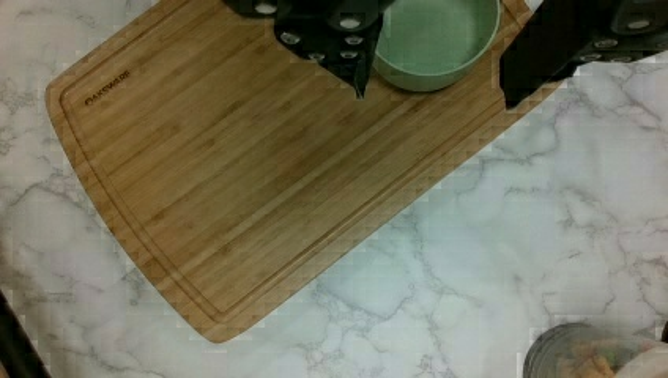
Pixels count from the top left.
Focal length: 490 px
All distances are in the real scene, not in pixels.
Question: Measure how far the spot at pixel x=396, y=192 and the spot at pixel x=197, y=166 are from each other.
Answer: 7.0in or so.

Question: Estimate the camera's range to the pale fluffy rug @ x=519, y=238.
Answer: I can't spot any pale fluffy rug.

Question: Is there a cutting board in this image? True or false?
Answer: true

Question: What's the camera's distance to the spot at pixel x=252, y=213?
Answer: It's roughly 16.7in from the lens.

